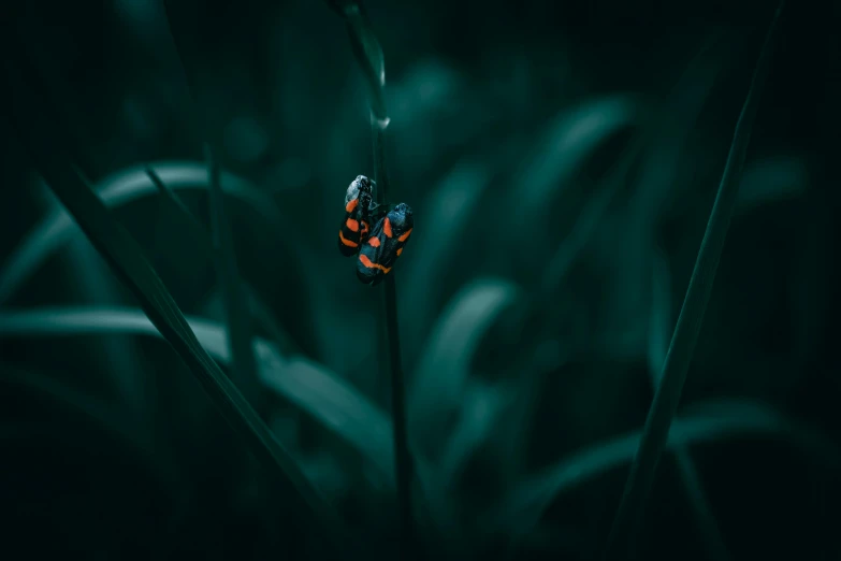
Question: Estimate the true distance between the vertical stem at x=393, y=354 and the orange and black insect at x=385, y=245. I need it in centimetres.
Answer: Approximately 1.2 centimetres

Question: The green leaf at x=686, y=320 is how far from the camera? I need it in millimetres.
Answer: Approximately 55 millimetres

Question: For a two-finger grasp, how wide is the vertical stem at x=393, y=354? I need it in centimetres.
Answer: Approximately 0.2 centimetres

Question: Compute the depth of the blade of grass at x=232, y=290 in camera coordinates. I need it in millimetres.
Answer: Approximately 75 millimetres

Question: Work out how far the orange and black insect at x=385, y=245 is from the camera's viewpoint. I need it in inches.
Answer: Approximately 2.3 inches

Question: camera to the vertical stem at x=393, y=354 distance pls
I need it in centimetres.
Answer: Approximately 5.8 centimetres

